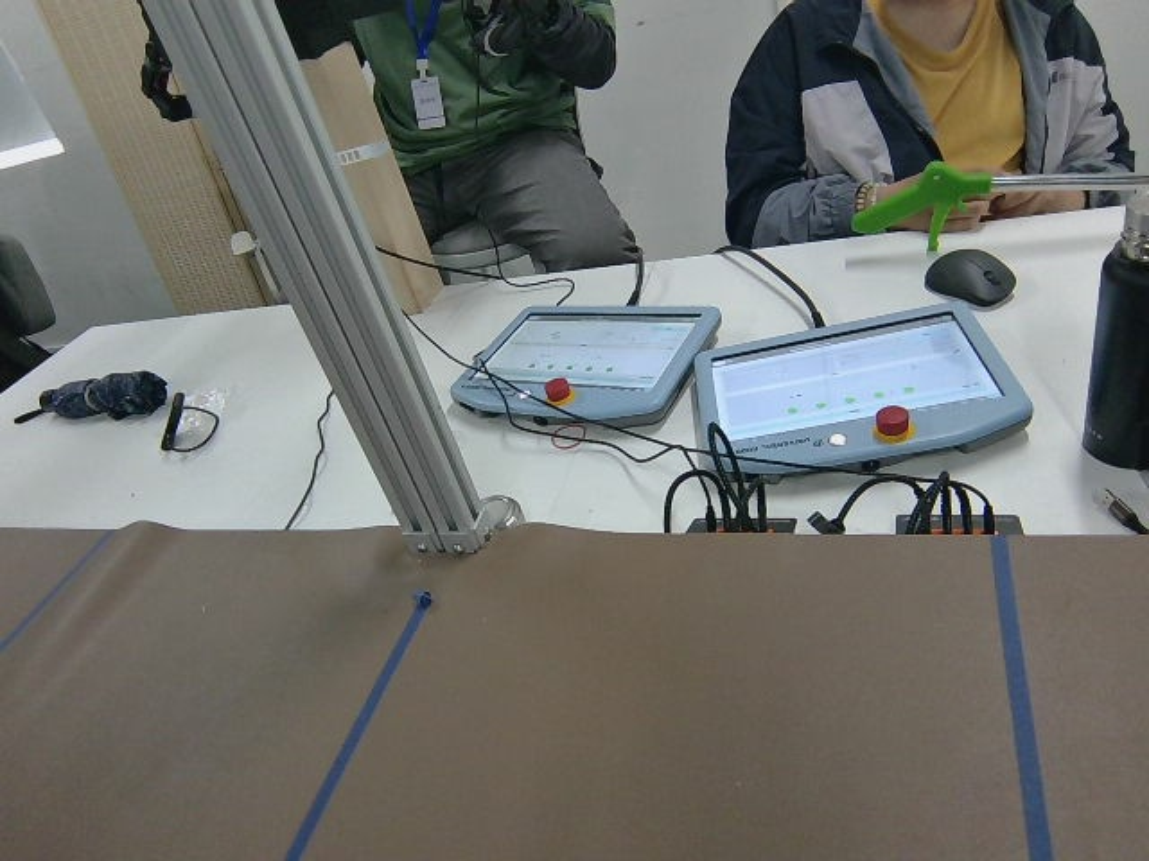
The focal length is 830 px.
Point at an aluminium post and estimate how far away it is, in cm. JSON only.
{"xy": [333, 305], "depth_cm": 54.1}
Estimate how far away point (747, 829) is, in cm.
43.4
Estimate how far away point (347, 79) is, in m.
1.171
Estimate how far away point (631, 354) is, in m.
1.003
